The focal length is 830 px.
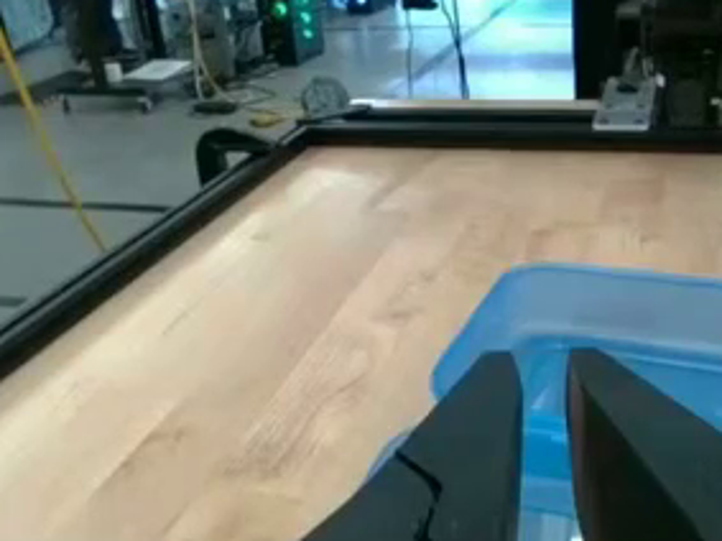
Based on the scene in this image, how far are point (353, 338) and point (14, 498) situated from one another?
0.616 feet

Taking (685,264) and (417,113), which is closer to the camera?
(685,264)

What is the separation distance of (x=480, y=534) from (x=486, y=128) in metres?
0.73

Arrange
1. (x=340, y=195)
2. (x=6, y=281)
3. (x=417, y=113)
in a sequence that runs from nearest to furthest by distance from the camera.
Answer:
(x=340, y=195), (x=417, y=113), (x=6, y=281)

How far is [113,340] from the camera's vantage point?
20.28 inches

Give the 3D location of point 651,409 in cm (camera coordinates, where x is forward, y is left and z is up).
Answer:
(8.3, -3.0, -1.4)

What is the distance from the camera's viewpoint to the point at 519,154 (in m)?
0.74

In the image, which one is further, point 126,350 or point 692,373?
point 126,350

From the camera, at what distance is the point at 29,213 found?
315.0cm

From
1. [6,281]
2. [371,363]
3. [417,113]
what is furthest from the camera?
[6,281]

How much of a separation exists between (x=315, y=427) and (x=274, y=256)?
21.1 cm

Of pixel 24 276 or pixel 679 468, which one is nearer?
pixel 679 468

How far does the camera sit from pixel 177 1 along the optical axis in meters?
4.35

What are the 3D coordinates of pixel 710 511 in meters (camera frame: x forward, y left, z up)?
(0.063, -0.027, -0.019)

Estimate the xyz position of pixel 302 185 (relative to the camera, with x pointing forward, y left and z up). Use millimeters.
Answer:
(729, 49, 75)

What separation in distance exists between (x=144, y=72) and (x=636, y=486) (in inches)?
179.50

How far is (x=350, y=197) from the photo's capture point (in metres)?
0.69

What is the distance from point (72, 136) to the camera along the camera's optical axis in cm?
393.8

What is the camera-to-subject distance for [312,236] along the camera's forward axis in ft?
2.05

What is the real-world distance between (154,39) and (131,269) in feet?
13.51

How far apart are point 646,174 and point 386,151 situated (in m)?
0.25

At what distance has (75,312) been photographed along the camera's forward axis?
0.54 m

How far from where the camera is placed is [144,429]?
42.7cm
